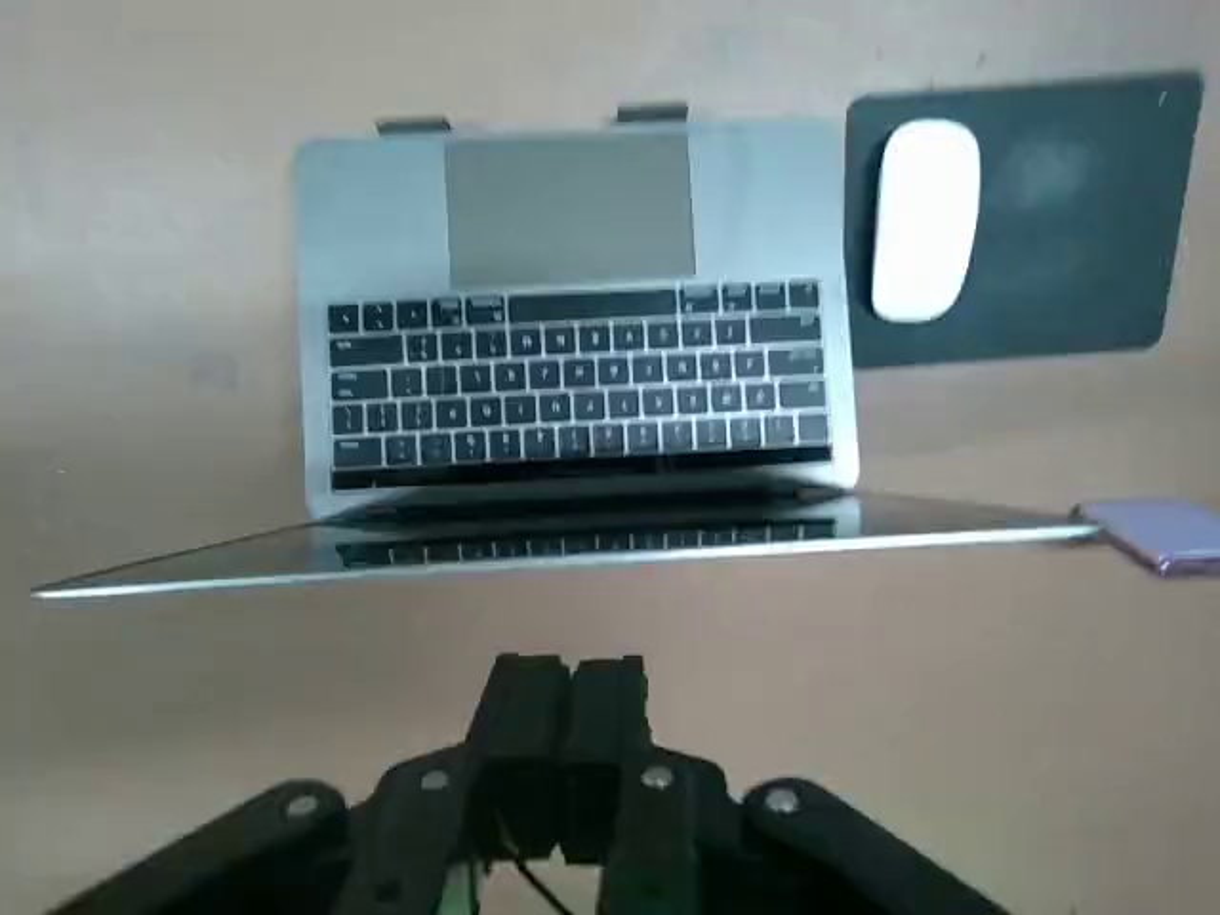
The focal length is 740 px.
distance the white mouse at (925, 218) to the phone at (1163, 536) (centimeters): 24.8
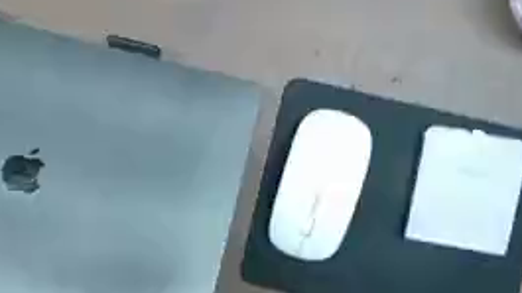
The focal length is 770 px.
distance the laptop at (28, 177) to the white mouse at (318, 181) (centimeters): 20.7
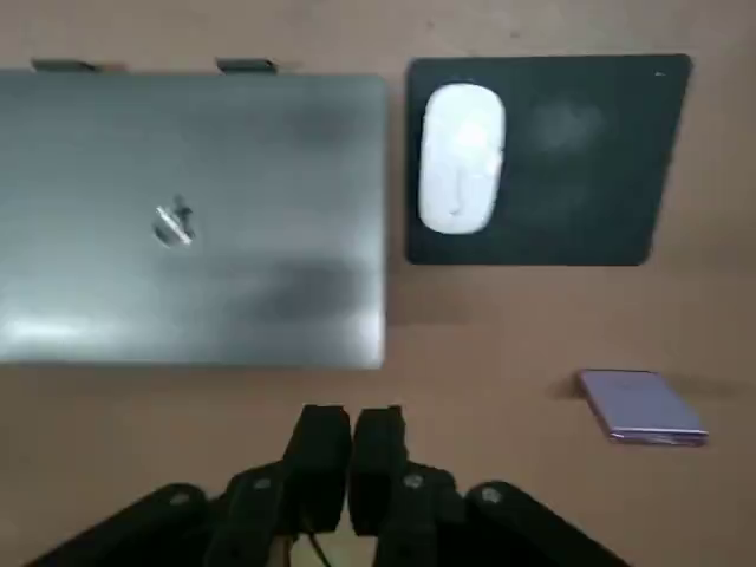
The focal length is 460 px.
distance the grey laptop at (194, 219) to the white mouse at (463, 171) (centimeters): 19.8
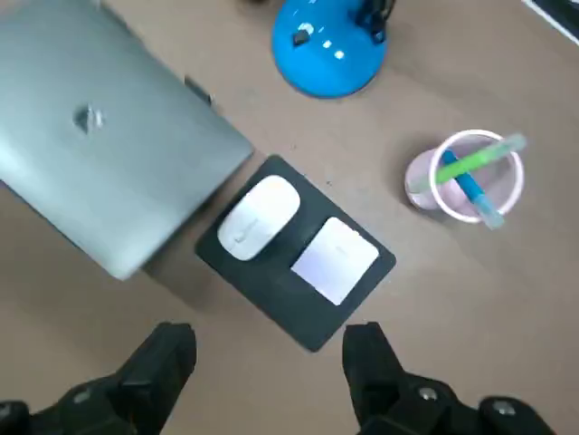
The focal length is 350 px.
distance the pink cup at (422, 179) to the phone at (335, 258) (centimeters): 13.1
